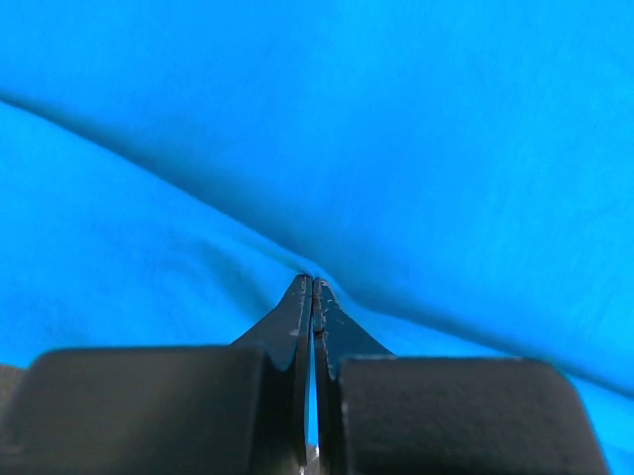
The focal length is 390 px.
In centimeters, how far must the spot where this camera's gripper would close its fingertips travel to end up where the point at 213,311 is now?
4.7

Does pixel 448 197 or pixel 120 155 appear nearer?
pixel 120 155

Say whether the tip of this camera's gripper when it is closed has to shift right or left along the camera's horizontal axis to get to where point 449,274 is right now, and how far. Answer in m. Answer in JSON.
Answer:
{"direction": "right", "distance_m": 0.065}

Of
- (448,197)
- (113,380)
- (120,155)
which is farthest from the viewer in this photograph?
(448,197)

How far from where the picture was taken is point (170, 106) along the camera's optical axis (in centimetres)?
16.1

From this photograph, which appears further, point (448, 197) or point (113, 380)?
point (448, 197)

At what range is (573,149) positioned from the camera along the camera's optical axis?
18.7 cm

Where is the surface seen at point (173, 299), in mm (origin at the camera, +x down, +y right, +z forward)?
(25, -61, 163)

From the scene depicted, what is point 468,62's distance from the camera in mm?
176

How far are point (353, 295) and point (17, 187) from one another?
0.147 meters

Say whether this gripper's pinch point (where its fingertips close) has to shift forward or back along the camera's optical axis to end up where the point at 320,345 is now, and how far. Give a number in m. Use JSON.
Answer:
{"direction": "back", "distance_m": 0.064}

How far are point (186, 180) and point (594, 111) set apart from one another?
19.6cm

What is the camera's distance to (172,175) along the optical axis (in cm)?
16.4

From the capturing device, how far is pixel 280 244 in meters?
0.173

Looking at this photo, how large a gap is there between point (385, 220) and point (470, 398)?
0.149 metres

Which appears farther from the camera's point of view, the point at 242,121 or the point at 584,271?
the point at 584,271

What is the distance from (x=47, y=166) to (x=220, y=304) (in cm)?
8.9

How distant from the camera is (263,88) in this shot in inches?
6.53

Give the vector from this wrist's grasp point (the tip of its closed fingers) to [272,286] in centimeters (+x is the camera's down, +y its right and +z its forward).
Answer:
(0.0, -1.8, 1.8)

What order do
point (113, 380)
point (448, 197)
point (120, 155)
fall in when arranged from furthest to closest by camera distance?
point (448, 197), point (120, 155), point (113, 380)

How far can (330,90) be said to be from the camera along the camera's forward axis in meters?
0.170

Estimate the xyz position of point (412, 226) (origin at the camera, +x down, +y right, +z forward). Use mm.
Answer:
(-7, 44, 180)

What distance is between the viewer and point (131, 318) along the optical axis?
161 mm

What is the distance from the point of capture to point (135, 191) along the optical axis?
15.8 cm

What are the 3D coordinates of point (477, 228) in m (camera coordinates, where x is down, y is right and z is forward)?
(-0.006, 0.076, 0.184)

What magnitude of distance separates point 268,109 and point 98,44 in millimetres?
73

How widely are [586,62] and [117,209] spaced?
0.225 meters
